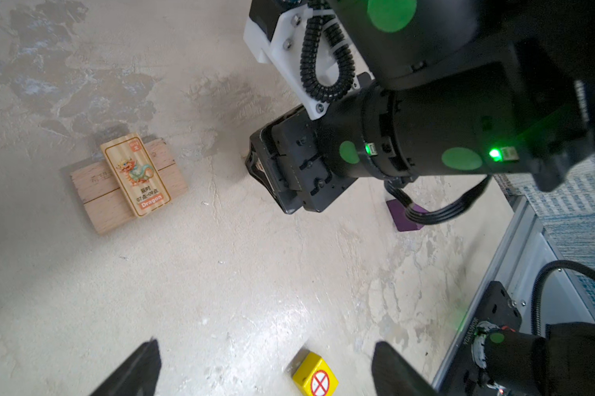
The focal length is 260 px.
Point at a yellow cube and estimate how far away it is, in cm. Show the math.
Position in the image: (314, 378)
Edge pixels: (303, 394), (329, 368)
Size in pixels = sqrt((329 - 303)**2 + (394 - 368)**2) = 37 px
Physical size ~ 3.1 cm
Depth = focal length * physical size / size in pixels = 260 * 3.1 / 37 = 21.8 cm
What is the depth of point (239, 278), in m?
0.249
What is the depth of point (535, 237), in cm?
48.6
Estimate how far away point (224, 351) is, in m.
0.230
